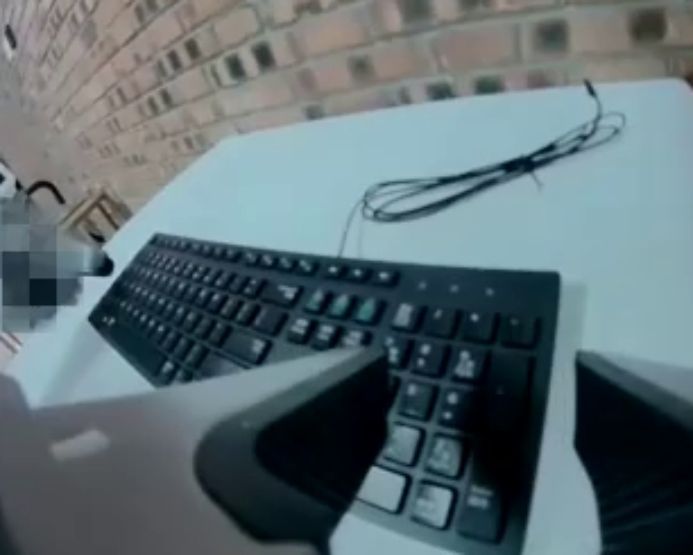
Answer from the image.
Estimate how far from the lens pixel x=553, y=259 is.
Pixel x=553, y=259 lies at roughly 177 mm from the camera.
Find the depth of pixel x=646, y=91.
Pixel x=646, y=91 is at a depth of 222 mm.
Taking depth into account, what's the distance between pixel x=454, y=345 and pixel x=628, y=44?
The estimated distance from pixel x=628, y=44 to pixel x=454, y=345 is 367 mm.
If I drew a straight line from pixel x=553, y=259 to pixel x=646, y=91, how long would it be?
Going straight from pixel x=553, y=259 to pixel x=646, y=91 covers 258 mm.
What's the camera depth reading for pixel x=454, y=345?
The depth at pixel x=454, y=345 is 154 mm.
Depth reading at pixel x=544, y=272?
Pixel x=544, y=272 has a depth from the camera of 149 mm.
I want to know how far pixel x=583, y=132 is from the camera.
The distance between the lens and pixel x=583, y=132 is 230 mm.
From where the camera is, is pixel x=628, y=44 the more distant one compared to pixel x=664, y=132? Yes or no?
yes
